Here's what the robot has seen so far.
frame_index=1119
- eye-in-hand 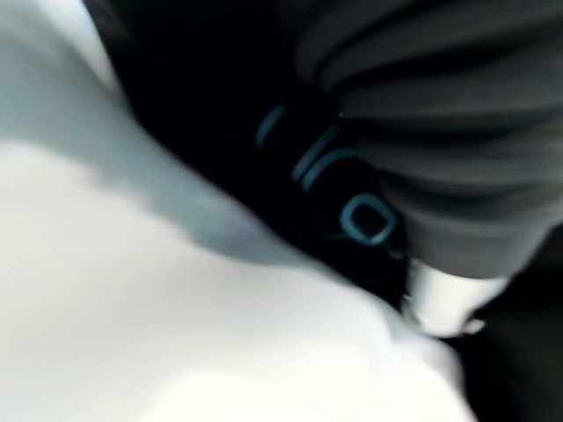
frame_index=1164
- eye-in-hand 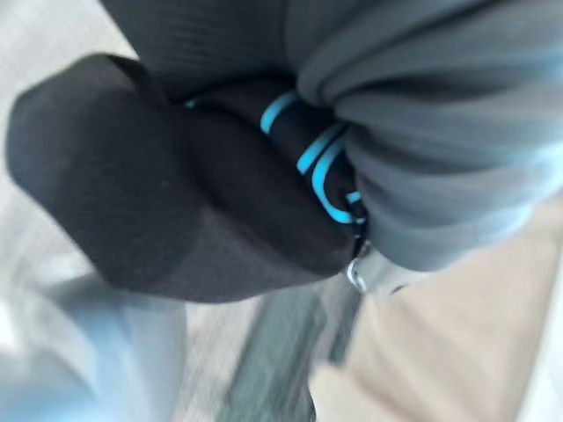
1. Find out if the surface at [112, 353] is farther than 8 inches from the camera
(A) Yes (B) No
(B)
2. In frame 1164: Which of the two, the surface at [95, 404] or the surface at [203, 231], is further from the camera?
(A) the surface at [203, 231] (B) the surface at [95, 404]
(B)
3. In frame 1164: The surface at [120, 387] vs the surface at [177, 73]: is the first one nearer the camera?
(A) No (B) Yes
(A)
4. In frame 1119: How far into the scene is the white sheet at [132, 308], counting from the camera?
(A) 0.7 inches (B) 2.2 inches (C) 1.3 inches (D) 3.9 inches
(B)
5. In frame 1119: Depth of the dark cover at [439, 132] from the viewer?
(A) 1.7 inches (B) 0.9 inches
(A)
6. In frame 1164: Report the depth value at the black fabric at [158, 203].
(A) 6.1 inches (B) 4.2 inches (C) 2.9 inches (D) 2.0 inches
(C)
